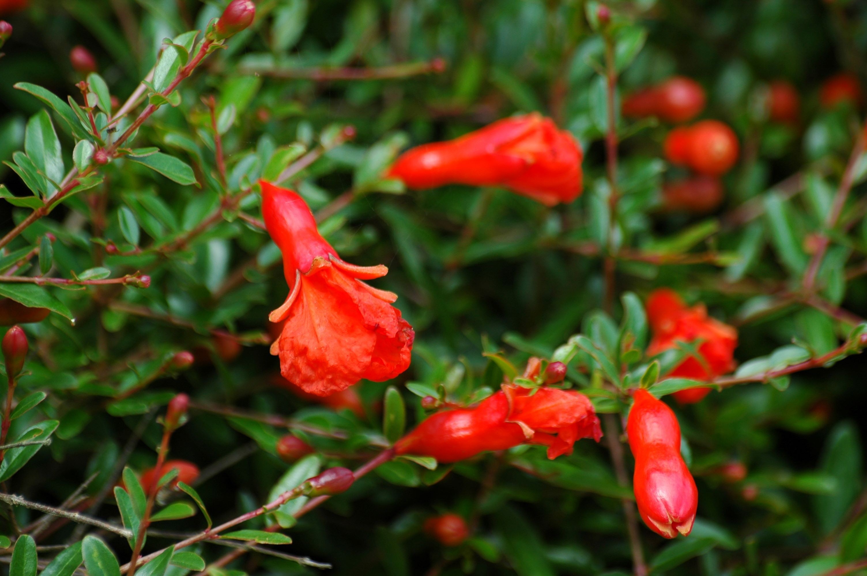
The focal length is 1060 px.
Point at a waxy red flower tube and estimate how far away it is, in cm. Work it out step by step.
Location: (329, 308)
Edges: (263, 181), (366, 378)
Size in pixels = sqrt((366 - 263)**2 + (378 - 181)**2) = 222 px
Actual size ~ 4.6 cm
Depth = focal length * actual size / size in pixels = 1060 * 4.6 / 222 = 22.0 cm
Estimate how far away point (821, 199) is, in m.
0.324
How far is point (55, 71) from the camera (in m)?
0.330
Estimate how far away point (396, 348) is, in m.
0.220
